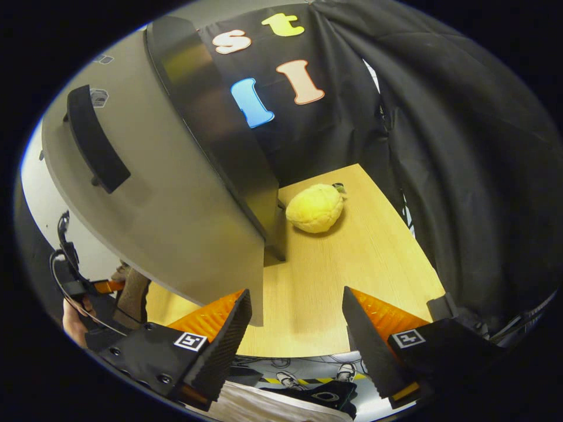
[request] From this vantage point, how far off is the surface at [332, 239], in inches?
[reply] 20.4
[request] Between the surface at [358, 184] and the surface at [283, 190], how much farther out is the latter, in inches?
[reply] 8.0
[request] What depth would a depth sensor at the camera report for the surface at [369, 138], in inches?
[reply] 32.8
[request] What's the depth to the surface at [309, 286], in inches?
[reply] 17.0
